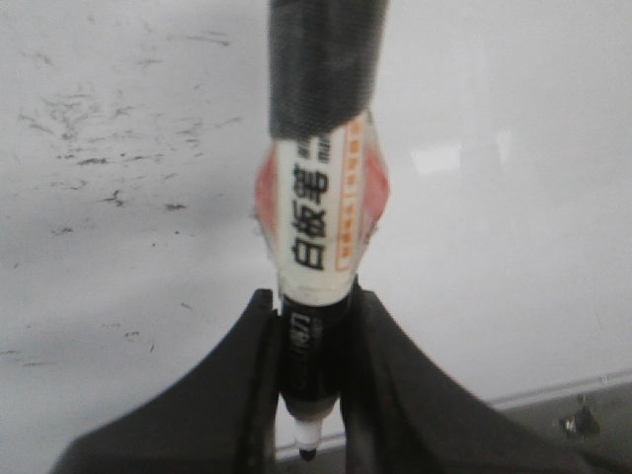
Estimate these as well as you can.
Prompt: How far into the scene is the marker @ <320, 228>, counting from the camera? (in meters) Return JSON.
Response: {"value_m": 0.092}

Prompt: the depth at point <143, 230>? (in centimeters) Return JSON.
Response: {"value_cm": 18.1}

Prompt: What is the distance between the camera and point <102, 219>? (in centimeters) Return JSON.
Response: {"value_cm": 17.5}

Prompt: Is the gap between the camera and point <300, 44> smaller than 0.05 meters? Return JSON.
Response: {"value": false}

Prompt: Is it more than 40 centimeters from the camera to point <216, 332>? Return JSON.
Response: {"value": false}

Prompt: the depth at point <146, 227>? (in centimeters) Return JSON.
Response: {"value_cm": 18.0}

